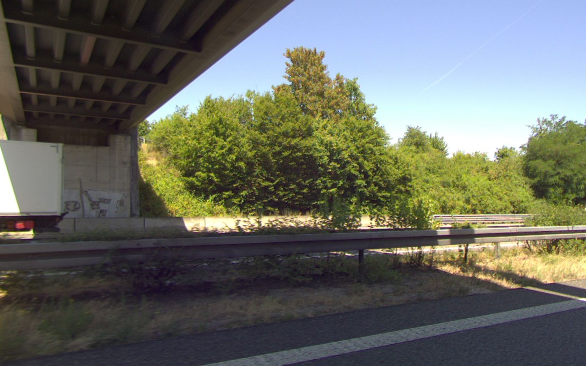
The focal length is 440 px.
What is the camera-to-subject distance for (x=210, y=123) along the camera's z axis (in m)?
31.1

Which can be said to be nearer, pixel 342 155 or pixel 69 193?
pixel 69 193

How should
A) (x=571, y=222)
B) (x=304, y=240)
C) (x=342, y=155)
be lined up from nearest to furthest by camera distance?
(x=304, y=240)
(x=571, y=222)
(x=342, y=155)

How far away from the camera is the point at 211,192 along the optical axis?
31.1 meters

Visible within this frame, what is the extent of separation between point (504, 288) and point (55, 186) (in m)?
14.9

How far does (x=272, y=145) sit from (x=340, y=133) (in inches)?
243

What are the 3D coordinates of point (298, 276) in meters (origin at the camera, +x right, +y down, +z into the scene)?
(0.09, 1.46, 7.11)

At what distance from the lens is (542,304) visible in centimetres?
589

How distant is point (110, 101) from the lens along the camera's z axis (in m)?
21.9

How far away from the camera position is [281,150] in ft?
119

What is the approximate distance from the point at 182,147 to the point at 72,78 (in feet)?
43.7

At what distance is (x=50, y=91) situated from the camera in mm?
17689

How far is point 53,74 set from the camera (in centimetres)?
1632

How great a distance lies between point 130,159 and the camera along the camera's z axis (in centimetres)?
2706

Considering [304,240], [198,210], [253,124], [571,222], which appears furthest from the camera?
[253,124]

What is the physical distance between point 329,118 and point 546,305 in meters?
30.4

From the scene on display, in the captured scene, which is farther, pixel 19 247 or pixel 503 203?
pixel 503 203

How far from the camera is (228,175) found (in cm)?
3093

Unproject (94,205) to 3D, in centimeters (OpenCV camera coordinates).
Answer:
(-749, 84, 1646)

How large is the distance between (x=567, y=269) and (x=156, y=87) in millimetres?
14788

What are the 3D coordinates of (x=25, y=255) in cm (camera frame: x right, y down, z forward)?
(-324, 85, 527)

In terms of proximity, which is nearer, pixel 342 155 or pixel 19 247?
pixel 19 247

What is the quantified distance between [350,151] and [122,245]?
35369 millimetres
